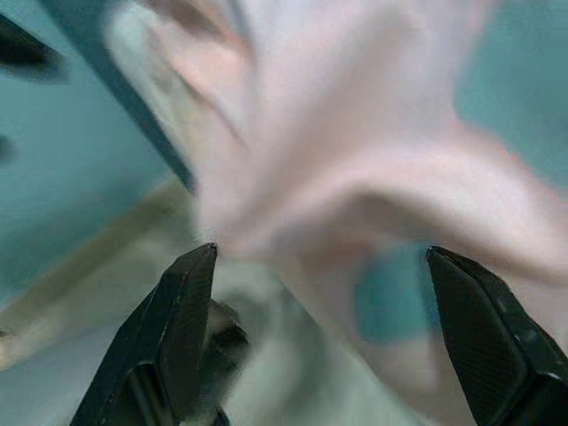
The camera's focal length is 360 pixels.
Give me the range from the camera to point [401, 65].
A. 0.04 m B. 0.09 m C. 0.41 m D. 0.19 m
B
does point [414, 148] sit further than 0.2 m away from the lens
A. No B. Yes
A
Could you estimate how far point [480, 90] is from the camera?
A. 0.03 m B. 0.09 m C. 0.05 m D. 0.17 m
B
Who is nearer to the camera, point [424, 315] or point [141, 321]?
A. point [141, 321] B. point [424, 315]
A
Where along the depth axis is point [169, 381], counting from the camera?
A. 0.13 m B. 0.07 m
B
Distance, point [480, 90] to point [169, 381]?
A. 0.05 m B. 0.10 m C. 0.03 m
B
